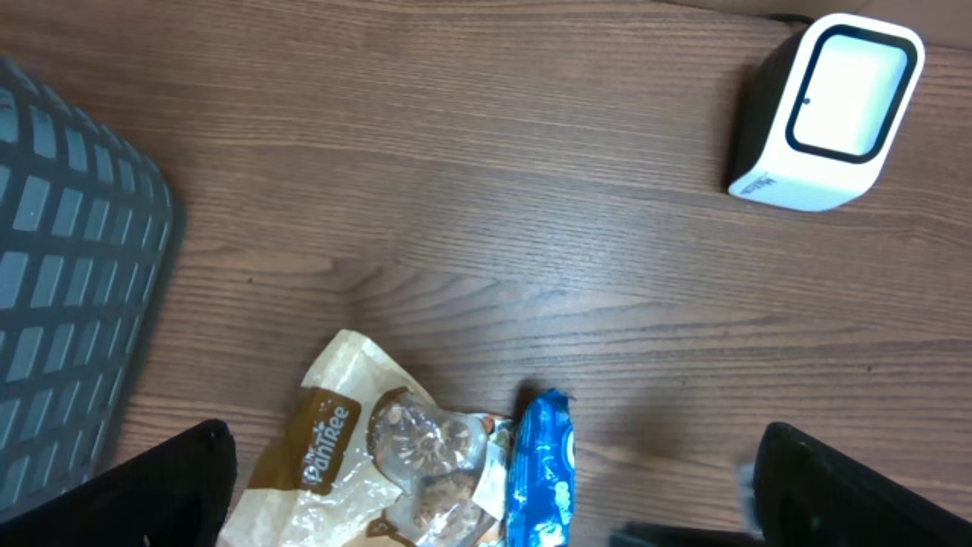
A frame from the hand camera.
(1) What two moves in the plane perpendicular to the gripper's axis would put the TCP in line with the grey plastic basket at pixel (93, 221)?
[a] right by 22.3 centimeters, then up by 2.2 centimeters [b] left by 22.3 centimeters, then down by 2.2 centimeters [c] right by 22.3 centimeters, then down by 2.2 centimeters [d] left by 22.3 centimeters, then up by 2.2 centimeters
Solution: b
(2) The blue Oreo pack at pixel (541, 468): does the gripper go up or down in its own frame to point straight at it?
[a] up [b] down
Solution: b
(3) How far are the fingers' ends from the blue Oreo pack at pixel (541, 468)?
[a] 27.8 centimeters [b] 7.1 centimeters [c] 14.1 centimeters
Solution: a
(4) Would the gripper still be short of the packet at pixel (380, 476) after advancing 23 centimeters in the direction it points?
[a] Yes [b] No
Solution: b
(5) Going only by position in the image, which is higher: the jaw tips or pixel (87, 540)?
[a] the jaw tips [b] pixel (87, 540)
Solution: a
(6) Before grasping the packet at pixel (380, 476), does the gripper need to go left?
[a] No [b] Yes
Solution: b
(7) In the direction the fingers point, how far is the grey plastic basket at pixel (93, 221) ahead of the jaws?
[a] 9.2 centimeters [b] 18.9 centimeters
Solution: b
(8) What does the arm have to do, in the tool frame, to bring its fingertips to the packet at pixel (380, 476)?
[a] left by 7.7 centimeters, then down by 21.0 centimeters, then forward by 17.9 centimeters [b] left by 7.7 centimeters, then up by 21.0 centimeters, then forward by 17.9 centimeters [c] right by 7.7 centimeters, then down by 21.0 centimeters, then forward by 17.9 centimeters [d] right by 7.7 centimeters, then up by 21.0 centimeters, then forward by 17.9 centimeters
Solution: a
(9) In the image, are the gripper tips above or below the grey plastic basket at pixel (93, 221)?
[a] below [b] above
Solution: a
